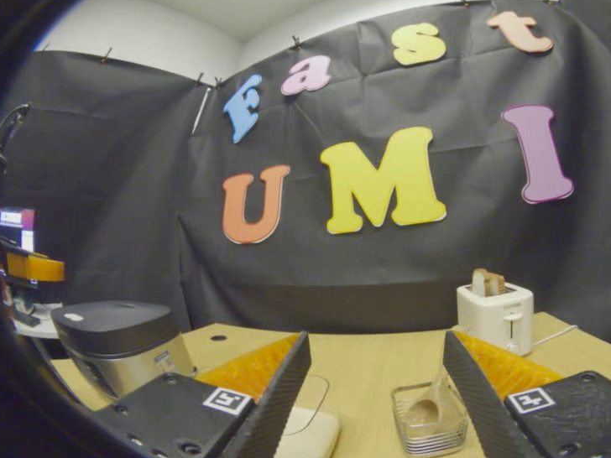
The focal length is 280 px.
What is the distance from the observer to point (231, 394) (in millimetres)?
76

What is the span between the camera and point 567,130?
0.427m

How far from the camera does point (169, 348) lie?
1.150ft

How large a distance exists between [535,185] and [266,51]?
233.8 centimetres

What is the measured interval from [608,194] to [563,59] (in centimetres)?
50.6

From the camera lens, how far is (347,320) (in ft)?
2.520

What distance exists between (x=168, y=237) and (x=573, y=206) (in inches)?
59.41

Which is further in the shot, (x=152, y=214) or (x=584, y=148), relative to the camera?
(x=152, y=214)

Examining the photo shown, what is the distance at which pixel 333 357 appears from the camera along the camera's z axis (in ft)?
1.987

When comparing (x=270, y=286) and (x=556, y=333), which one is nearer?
(x=556, y=333)

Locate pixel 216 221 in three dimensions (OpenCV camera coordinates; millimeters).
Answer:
(-387, -40, 1138)

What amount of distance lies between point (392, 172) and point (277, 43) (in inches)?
80.06

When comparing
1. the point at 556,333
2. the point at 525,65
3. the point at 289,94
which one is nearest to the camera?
the point at 556,333

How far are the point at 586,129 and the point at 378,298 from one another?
811 millimetres

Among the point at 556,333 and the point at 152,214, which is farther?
the point at 152,214

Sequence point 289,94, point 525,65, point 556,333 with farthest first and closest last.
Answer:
point 289,94 > point 525,65 > point 556,333

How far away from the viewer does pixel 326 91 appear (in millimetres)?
912

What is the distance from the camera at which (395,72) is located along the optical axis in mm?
759

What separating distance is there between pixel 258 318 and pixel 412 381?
0.653m

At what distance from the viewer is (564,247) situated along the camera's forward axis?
0.454 meters

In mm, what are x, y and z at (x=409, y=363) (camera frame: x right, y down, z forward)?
(205, 331, 495)

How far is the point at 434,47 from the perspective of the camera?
68.1 centimetres

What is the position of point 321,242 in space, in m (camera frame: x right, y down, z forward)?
(0.049, 0.046, 0.836)
